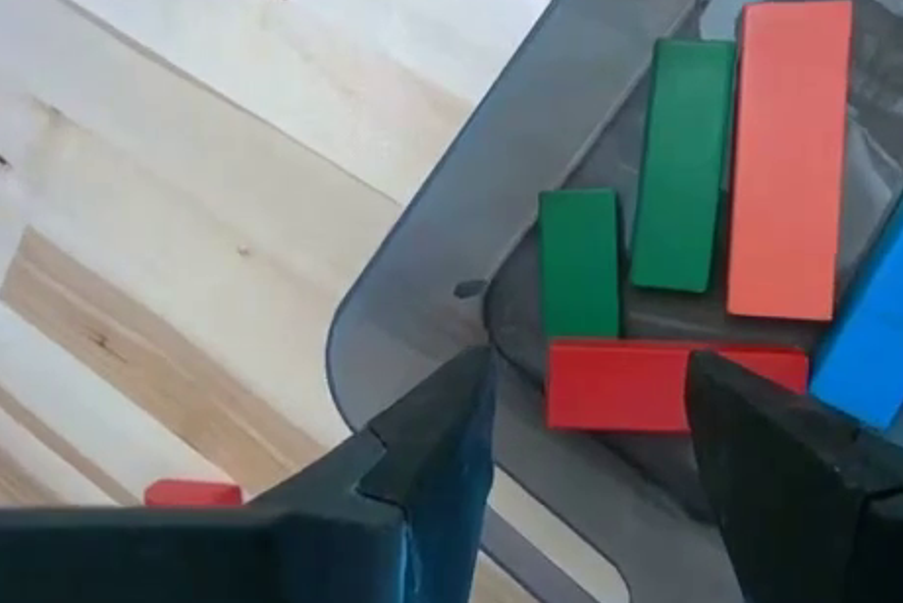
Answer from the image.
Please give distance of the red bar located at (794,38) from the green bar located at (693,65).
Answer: 2.8cm
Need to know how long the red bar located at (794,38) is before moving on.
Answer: 9.0cm
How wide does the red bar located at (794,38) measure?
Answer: 2.9cm
